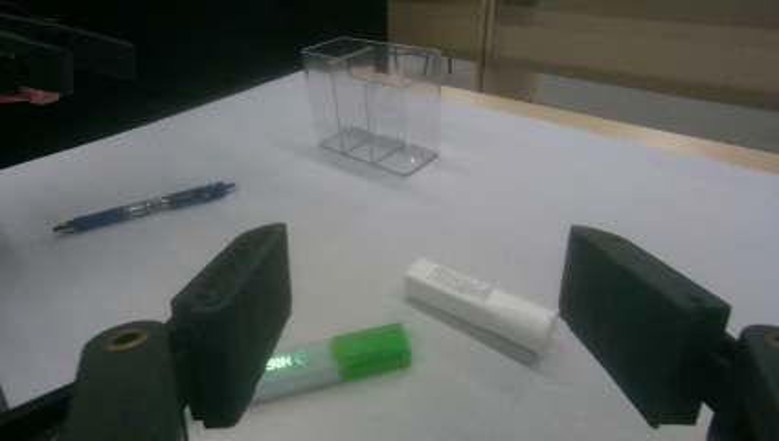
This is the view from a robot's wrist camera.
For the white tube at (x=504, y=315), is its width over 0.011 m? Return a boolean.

True

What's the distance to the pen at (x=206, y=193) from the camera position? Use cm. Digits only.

36.2

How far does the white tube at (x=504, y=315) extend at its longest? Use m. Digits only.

0.086

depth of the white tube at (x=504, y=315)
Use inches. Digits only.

8.5

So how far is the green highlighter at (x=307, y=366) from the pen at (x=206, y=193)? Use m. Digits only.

0.224

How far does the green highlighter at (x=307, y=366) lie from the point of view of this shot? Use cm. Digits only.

20.5

